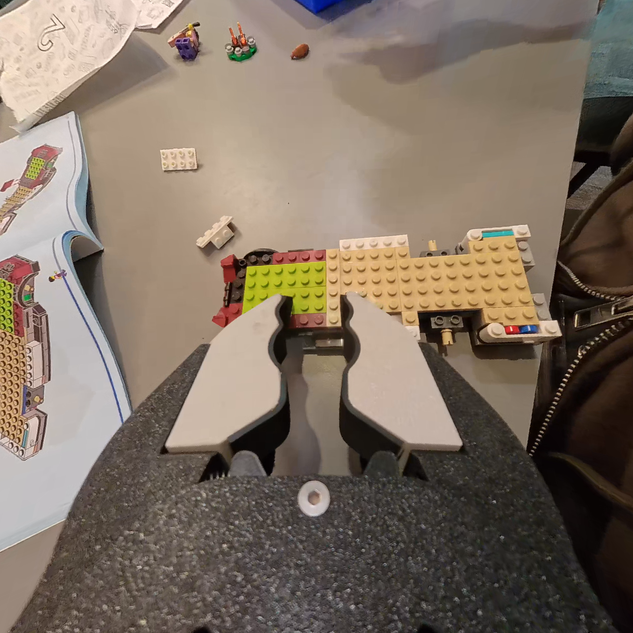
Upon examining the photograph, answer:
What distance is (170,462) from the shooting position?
5.9 centimetres

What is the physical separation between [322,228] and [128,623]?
0.632ft

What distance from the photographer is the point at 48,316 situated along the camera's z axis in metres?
0.17

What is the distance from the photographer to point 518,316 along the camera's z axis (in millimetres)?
135

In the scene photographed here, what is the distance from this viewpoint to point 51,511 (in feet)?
0.48

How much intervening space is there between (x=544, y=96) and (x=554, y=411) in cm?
24.4

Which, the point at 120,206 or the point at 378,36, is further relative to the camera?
the point at 378,36

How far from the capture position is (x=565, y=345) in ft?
0.49

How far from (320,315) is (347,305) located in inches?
1.10

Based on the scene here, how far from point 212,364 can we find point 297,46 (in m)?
0.35

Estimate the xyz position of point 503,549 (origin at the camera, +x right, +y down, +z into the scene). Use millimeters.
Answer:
(30, 38, 43)

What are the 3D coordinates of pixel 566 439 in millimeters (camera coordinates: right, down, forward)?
(125, 61, 133)

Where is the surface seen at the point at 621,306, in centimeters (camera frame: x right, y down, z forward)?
(15.5, -0.5, 13.6)

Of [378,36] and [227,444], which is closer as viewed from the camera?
[227,444]

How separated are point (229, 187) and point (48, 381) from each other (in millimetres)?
182

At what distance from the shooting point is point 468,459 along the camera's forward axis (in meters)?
0.06

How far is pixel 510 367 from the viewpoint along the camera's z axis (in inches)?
5.78

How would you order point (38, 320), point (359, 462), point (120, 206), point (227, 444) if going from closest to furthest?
point (227, 444) < point (359, 462) < point (38, 320) < point (120, 206)

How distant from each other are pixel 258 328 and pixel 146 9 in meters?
0.48

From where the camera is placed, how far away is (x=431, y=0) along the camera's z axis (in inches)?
10.94

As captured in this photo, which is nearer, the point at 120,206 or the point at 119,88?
the point at 120,206

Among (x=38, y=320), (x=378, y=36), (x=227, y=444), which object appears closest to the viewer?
(x=227, y=444)

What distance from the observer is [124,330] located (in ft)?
0.60
